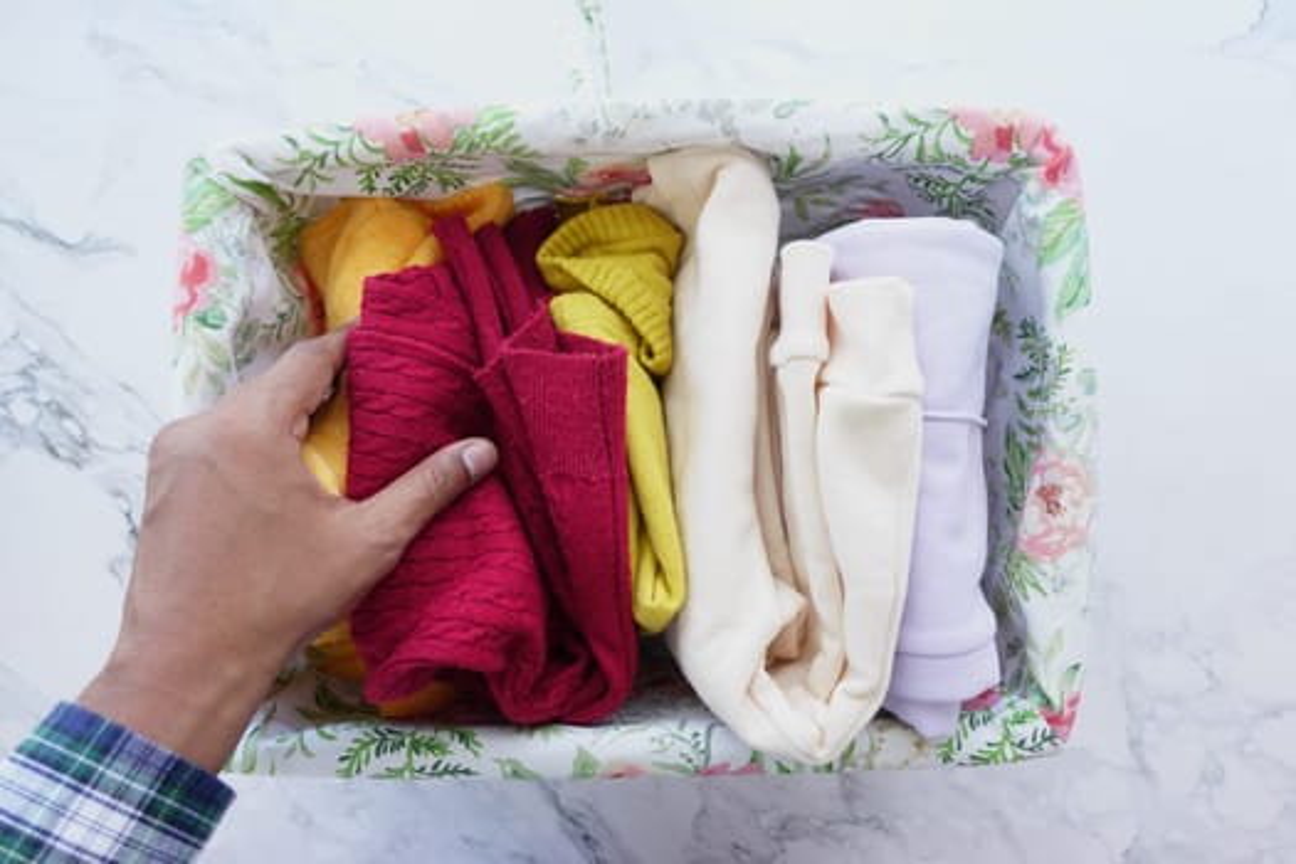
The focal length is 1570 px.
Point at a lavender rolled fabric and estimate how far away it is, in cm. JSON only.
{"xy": [949, 455], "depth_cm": 62.5}
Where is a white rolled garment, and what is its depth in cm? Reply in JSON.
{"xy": [739, 470], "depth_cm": 62.9}
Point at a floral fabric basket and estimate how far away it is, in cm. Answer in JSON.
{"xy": [813, 198], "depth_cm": 69.5}
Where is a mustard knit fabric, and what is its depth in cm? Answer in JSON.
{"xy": [635, 319], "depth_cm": 65.2}
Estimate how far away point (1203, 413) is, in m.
0.860
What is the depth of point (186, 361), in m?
0.643
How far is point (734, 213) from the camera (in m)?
0.643
